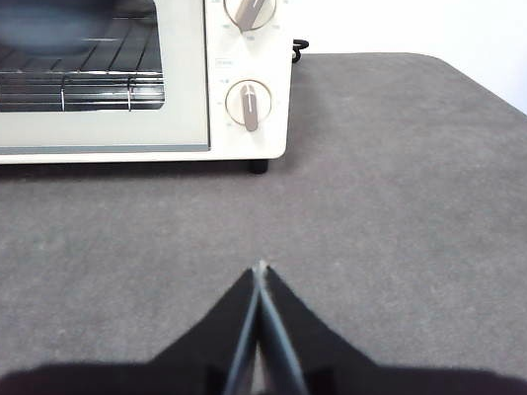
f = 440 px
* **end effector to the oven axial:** 227 millimeters
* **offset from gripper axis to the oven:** left 126 millimeters; up 28 millimeters
